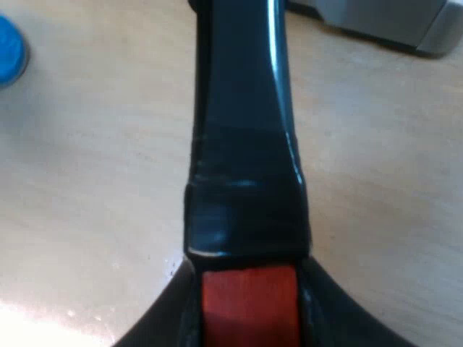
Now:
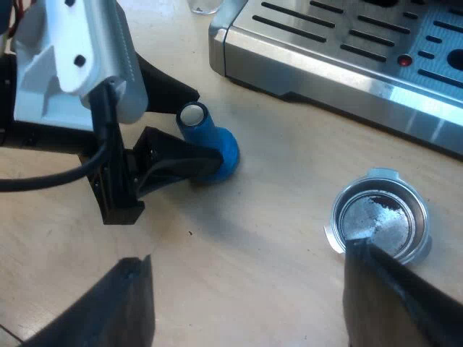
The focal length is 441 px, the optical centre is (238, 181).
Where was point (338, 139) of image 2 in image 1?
[157, 12]
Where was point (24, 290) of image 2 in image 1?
out of view
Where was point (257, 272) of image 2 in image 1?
[79, 197]
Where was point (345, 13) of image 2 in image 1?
out of view
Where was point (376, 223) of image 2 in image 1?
hidden
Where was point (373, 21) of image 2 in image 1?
out of view
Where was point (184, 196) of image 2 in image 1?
out of view
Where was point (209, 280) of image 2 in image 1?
[18, 220]
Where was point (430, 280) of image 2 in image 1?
hidden
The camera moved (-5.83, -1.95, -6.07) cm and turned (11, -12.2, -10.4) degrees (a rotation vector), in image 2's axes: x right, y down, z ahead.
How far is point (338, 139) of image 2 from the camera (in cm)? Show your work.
Match in image 1: (157, 12)
Lens distortion: small
Corrected for the turn = (157, 12) rotated by (-11, 12.2, 10.4) degrees = (276, 102)
Shift in x = 276 - 338 = -62 px
Pixels from centre = 276 - 238 = 38 px
Depth = (focal length × move right - pixels from centre × move ahead) / shift = (441 × (-5.83) - 38 × (-6.07)) / (-62) = (-2571.03 - (-230.66)) / (-62) = -2340.37 / (-62) = 37.7 cm
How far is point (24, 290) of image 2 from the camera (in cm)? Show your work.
Match in image 1: out of view, so can't triangulate
Depth ≈ 36.9 cm
